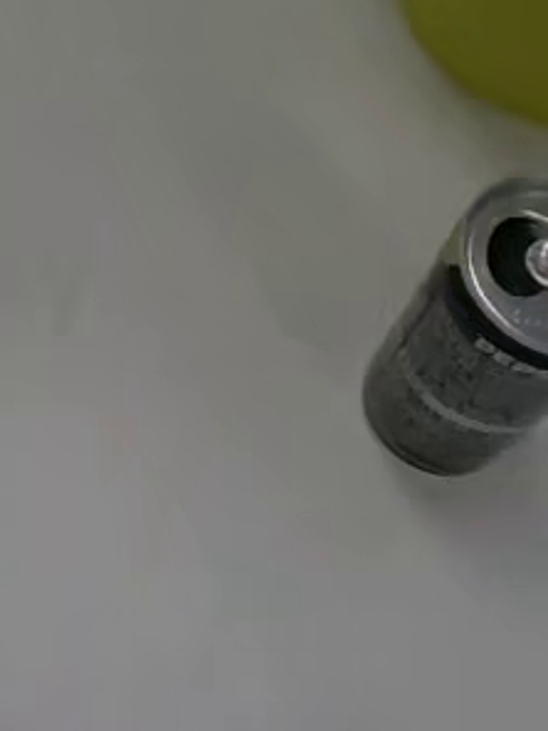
Estimate the distance that separates the surface at <16, 250> and the surface at <188, 151>. Reply in plain English. Straight-line distance, the surface at <16, 250> to the surface at <188, 151>: 0.077 m.
What's the depth to the surface at <16, 250>? Answer in a sentence. The surface at <16, 250> has a depth from the camera of 0.327 m.
Looking at this photo, what's the depth of the can at <499, 332>? Answer in a sentence. The distance between the lens and the can at <499, 332> is 0.239 m.
Can you tell how far the surface at <65, 18> is from the camera? Answer in a sentence. As far as I can tell, the surface at <65, 18> is 0.373 m from the camera.
Based on this photo, what's the distance between the can at <499, 332> and the surface at <475, 33>? Answer in a sentence. The vector from the can at <499, 332> to the surface at <475, 33> has a length of 0.181 m.
Could you check if the surface at <327, 290> is closer to the camera than 0.2 m? No
how far is it the surface at <65, 18> to the surface at <193, 213>
Answer in a sentence. Measured in 3D, the distance from the surface at <65, 18> to the surface at <193, 213> is 0.103 m.
